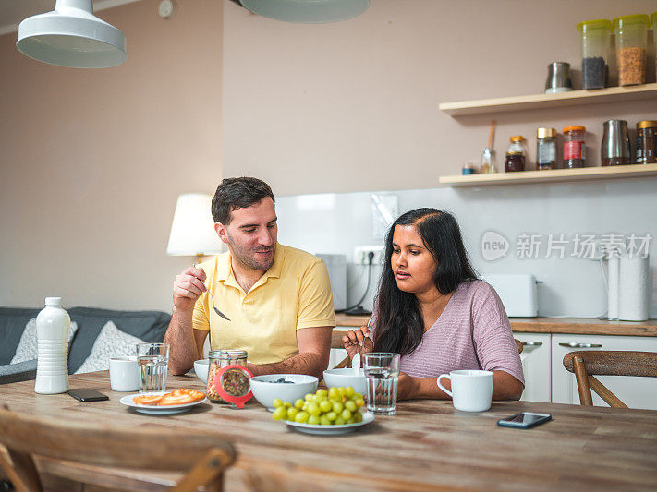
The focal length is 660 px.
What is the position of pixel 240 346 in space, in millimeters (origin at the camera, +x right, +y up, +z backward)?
(-274, -315, -2050)

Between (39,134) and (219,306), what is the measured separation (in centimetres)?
346

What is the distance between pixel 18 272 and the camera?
487 cm

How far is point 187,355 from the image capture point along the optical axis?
6.22ft

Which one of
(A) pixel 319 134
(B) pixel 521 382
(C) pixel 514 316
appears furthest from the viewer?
(A) pixel 319 134

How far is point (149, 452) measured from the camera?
0.75 metres

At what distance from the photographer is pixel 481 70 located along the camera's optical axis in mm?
3419

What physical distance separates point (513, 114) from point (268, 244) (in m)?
1.82

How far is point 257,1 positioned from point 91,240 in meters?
3.30

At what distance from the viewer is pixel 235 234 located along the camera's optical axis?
2095mm

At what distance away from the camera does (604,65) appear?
3.06 meters

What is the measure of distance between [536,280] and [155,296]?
7.81ft

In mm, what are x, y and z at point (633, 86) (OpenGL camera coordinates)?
(1372, 719, -2984)

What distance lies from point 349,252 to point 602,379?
148cm

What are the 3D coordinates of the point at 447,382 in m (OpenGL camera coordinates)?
(0.27, -0.31, -1.51)

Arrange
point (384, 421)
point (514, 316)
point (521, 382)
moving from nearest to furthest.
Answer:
point (384, 421) < point (521, 382) < point (514, 316)

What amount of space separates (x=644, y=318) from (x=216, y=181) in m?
2.55

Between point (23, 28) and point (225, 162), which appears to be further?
point (225, 162)

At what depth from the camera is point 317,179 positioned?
3769 millimetres

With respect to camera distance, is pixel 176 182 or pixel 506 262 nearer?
pixel 506 262

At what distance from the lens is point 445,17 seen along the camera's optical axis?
3.50 metres

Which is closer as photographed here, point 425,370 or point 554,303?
point 425,370

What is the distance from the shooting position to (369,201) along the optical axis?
361 centimetres
